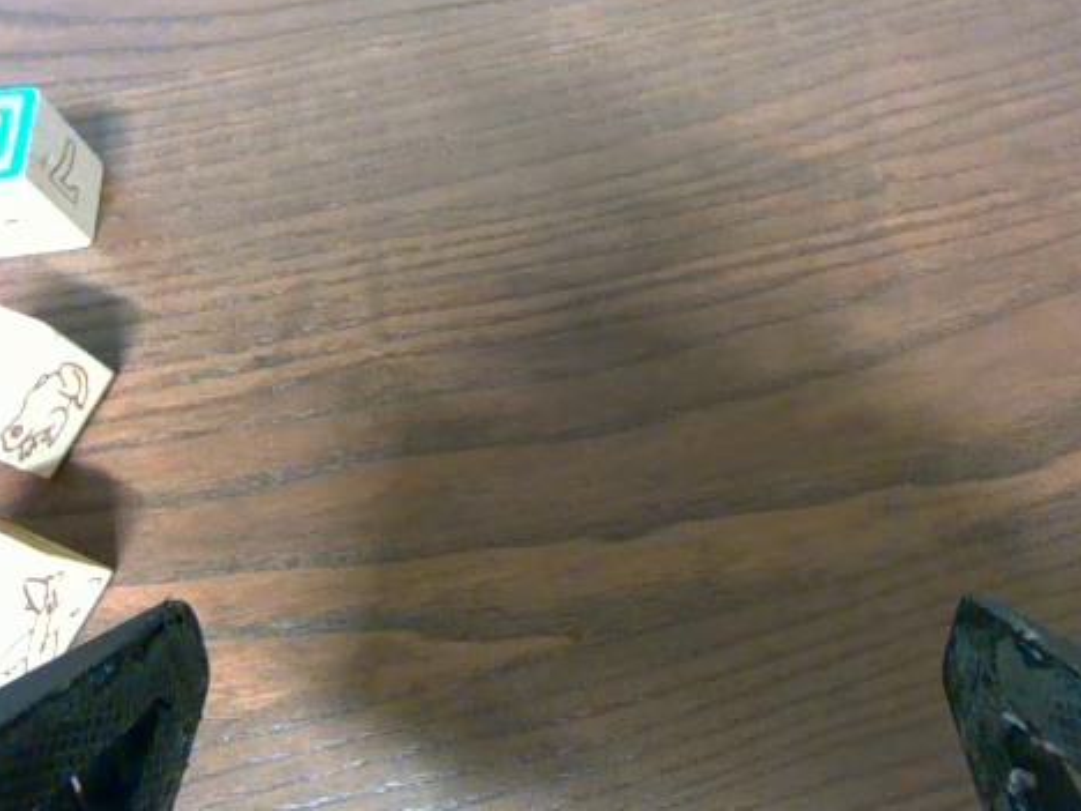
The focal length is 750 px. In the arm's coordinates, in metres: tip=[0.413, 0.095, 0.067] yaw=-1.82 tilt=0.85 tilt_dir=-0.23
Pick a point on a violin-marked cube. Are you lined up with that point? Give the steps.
Violin-marked cube: at (1, 167)
Going straight down, the gripper lands at: (570, 694)
Offset right in the picture ≈ -0.136 m
Offset up in the picture ≈ 0.115 m
Picture right, in the arm's axes = (cos(yaw), sin(yaw)) = (cos(-1.82), sin(-1.82)) = (-0.247, -0.969)
Picture up, in the arm's axes = (-sin(yaw), cos(yaw)) = (0.969, -0.247)
Move = offset right × picture right + offset up × picture up = -0.136 × (-0.247, -0.969) + 0.115 × (0.969, -0.247) = (0.145, 0.103) m
Goal = tip + move = (0.413, 0.095) + (0.145, 0.103) = (0.558, 0.198) m
Length of the move = √(0.145² + 0.103²) = 0.178 m
Lined up (within 0.02 m)? 0.178 ≥ 0.02, so no
